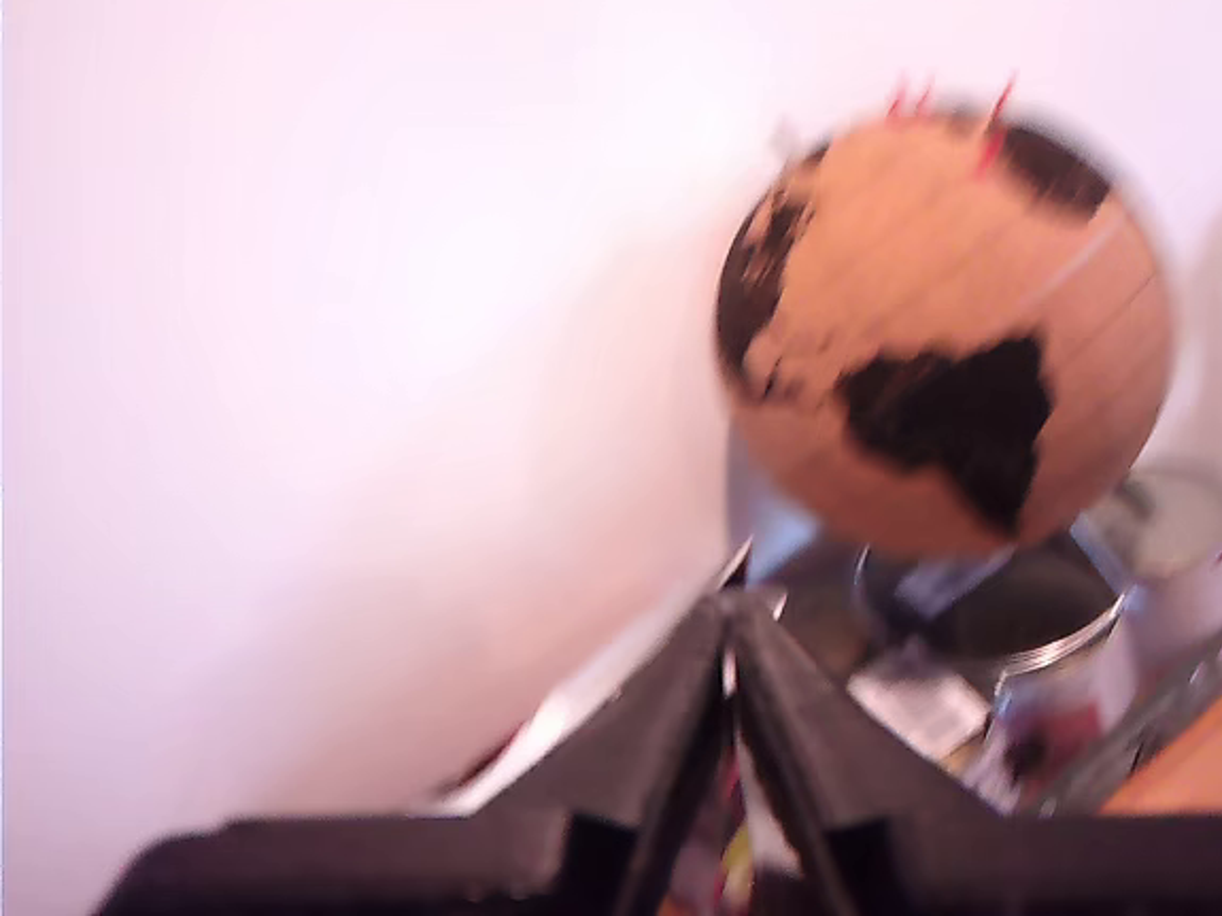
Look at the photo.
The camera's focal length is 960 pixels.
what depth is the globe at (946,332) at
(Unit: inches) 16.8
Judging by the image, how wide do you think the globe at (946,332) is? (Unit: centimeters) 22.5
